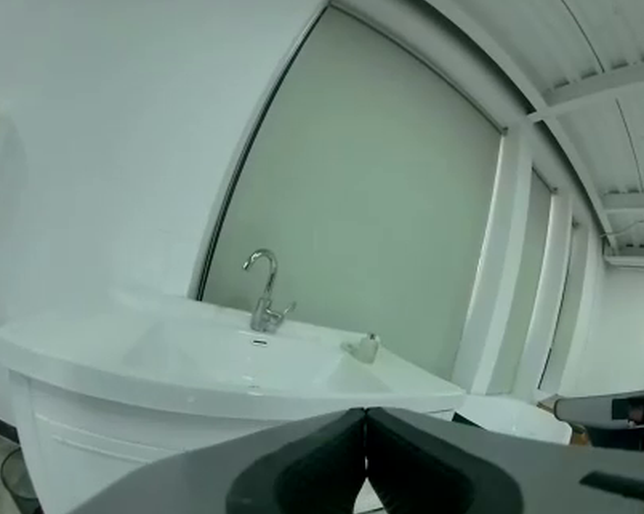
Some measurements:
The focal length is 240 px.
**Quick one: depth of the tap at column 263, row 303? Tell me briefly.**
I'd estimate 79 centimetres.

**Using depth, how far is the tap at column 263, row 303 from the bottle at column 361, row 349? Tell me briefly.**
I get 36 centimetres.

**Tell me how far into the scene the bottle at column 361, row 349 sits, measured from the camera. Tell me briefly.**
Roughly 77 centimetres from the viewpoint.

